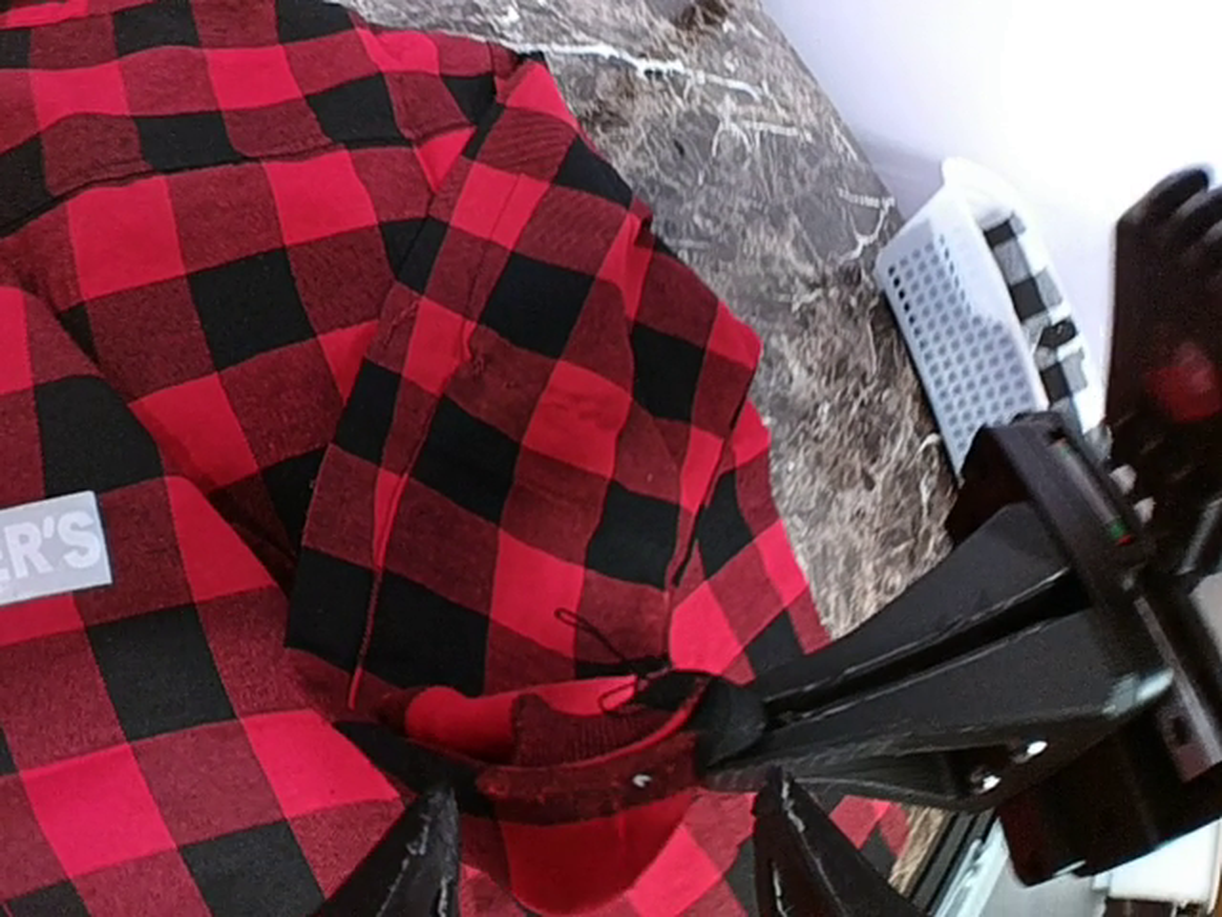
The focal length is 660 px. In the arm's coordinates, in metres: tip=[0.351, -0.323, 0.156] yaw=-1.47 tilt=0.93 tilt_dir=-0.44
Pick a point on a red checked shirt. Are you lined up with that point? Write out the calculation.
Red checked shirt: pixel (379, 377)
Spot straight below the gripper: (610, 807)
Error right in the image ~ -0.012 m
Error up in the image ~ 0.123 m
Image right, in the arm's axes = (cos(yaw), sin(yaw)) = (cos(-1.47), sin(-1.47)) = (0.101, -0.995)
Image up, in the arm's axes = (-sin(yaw), cos(yaw)) = (0.995, 0.101)
Move = error right * image right + error up * image up = -0.012 * (0.101, -0.995) + 0.123 * (0.995, 0.101) = (0.121, 0.024) m
New position = tip + move = (0.351, -0.323) + (0.121, 0.024) = (0.472, -0.299) m
Distance to move = sqrt(0.121**2 + 0.024**2) = 0.123 m
Lined up (within 0.02 m)? 0.123 >= 0.02, so no
